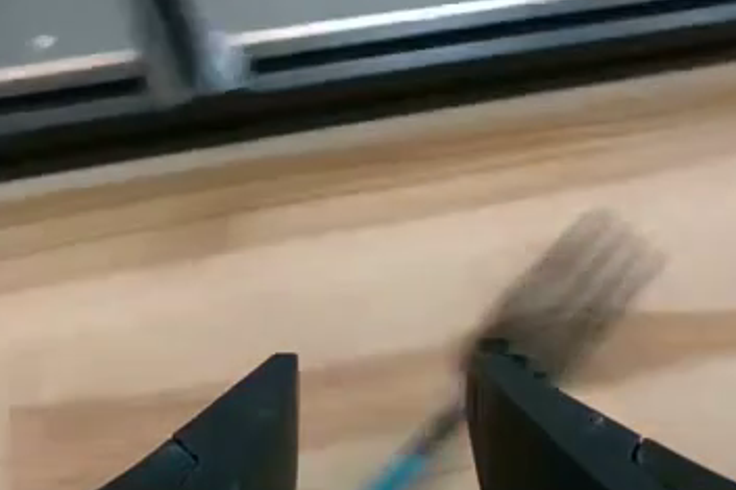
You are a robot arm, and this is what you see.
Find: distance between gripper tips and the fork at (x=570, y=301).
Something like 0.090 m.
